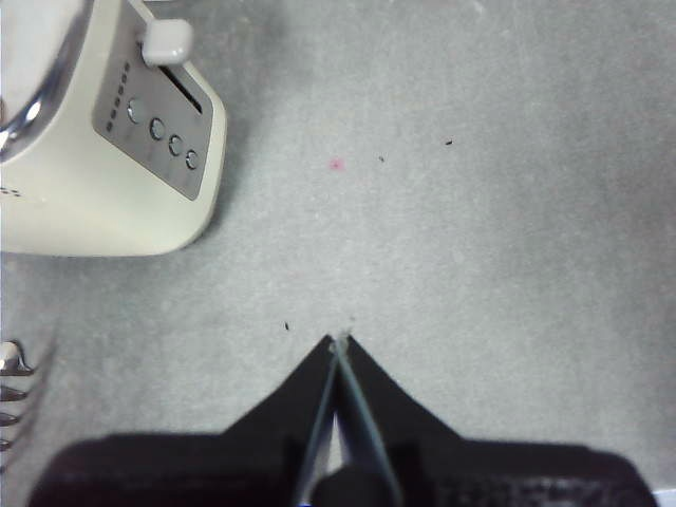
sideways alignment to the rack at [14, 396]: left 26.1 centimetres
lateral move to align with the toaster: left 13.4 centimetres
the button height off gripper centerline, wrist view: up 3.6 centimetres
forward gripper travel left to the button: 18.8 centimetres
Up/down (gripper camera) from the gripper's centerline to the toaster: up
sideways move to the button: left 11.6 centimetres
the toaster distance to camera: 25.6 centimetres
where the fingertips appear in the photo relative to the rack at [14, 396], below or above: above
